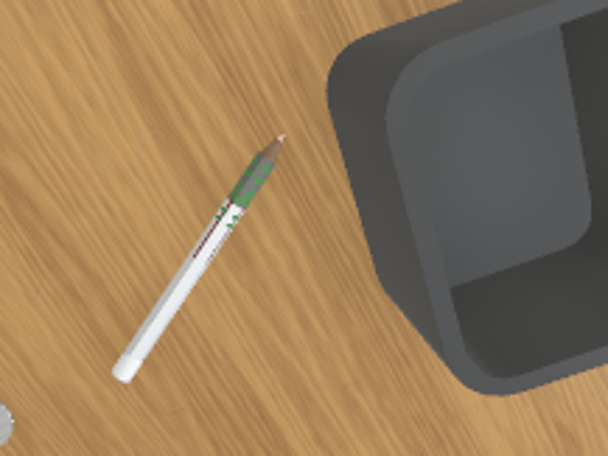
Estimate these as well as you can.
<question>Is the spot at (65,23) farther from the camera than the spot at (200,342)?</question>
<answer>no</answer>
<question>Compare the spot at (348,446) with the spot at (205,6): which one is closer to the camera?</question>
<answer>the spot at (205,6)</answer>
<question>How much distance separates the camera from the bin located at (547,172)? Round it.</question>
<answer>0.30 metres</answer>
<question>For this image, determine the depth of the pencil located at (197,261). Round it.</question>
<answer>0.28 metres</answer>
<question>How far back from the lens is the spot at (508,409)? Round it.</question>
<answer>0.33 metres</answer>
